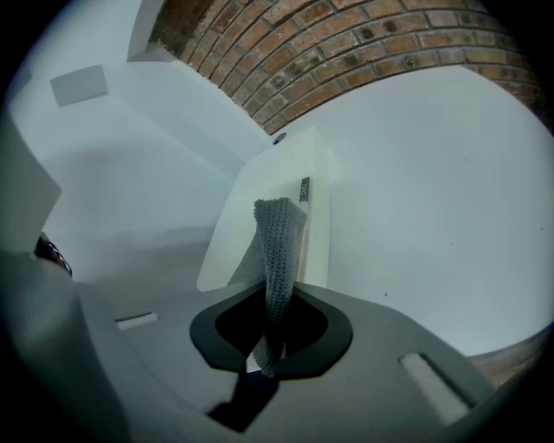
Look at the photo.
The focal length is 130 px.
Operator: Distance of the cloth @ 279,252 from the lens? A rough figure will do.
Robot: 3in
Operator: How do the point at 332,233 and the board @ 240,216 compare, which is closer to the camera?
Robot: the point at 332,233
Operator: Of the two, the point at 235,210 and the point at 273,136, which is closest to the camera?
Robot: the point at 235,210
